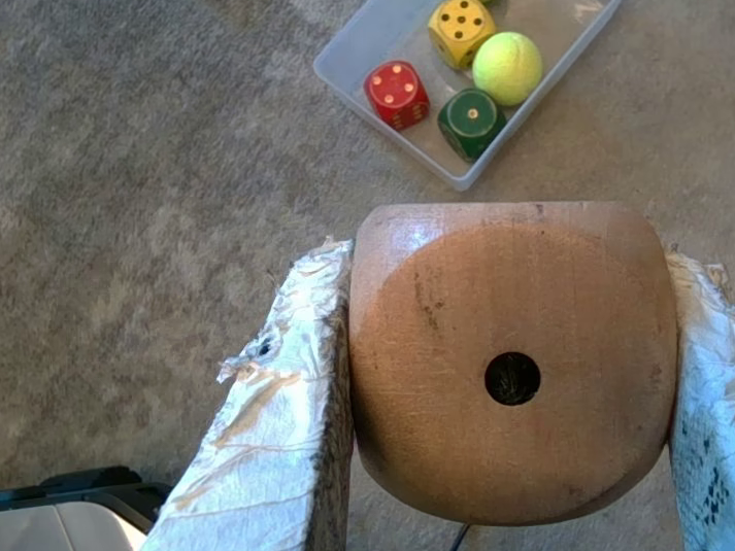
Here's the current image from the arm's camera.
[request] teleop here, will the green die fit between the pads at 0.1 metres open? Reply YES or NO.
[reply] YES
